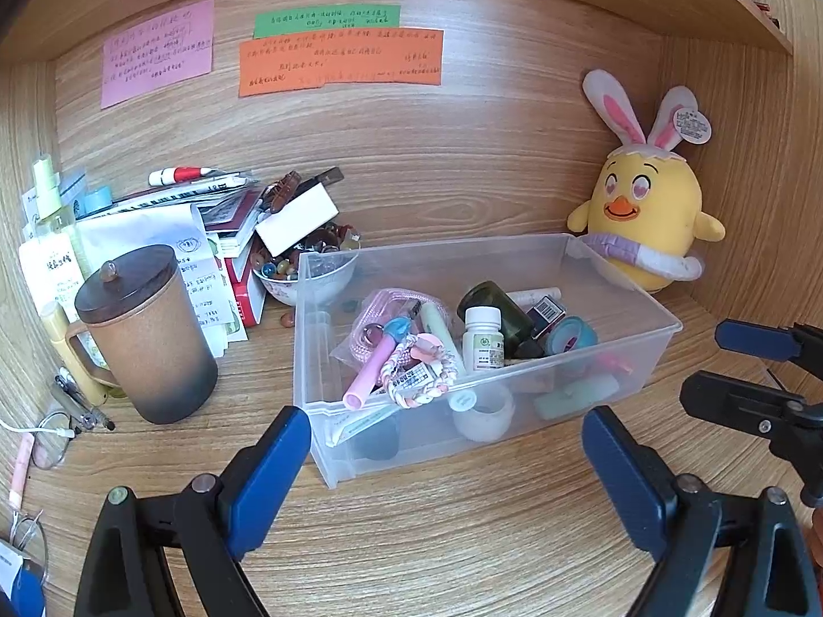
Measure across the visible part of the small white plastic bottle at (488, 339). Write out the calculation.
True size ~ 2.8 cm
Edge pixels: (462, 339), (503, 339)
Size in the image = 503 - 462 = 41 px
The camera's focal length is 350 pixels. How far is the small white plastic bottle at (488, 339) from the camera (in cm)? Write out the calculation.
Distance = focal length * true size / size in the image = 350 * 2.8 / 41 = 23.9 cm
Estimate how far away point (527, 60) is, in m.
0.315
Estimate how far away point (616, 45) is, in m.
0.317
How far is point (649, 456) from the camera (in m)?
0.076
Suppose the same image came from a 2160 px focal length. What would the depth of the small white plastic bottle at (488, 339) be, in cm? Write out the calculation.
Distance = focal length * true size / size in the image = 2160 * 2.8 / 41 = 147.5 cm
